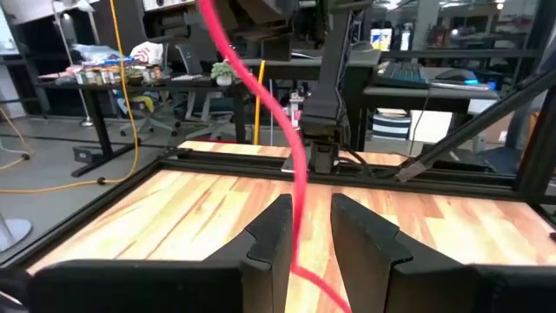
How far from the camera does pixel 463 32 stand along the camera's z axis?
308.3cm

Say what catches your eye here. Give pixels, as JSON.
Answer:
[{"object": "cord", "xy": [300, 170]}]

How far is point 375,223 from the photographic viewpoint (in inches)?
3.04

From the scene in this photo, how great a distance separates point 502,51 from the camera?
2.98m

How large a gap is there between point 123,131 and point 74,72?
135.1 cm

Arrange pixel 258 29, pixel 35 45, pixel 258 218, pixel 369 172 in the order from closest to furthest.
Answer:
pixel 258 218, pixel 258 29, pixel 369 172, pixel 35 45

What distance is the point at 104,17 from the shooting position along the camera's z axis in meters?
3.19

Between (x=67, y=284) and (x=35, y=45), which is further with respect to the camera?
(x=35, y=45)

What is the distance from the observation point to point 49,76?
2.21 metres

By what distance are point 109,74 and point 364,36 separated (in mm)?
2415

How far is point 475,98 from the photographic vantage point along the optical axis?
0.79m

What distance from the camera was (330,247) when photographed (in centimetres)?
40.1

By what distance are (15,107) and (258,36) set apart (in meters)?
5.44

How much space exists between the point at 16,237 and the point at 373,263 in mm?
2341

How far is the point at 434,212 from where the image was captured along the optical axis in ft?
1.56

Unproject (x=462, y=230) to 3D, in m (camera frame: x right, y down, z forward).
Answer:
(0.281, 0.110, 0.430)

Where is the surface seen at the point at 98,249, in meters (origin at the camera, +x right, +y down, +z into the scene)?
(-0.263, 0.131, 0.403)
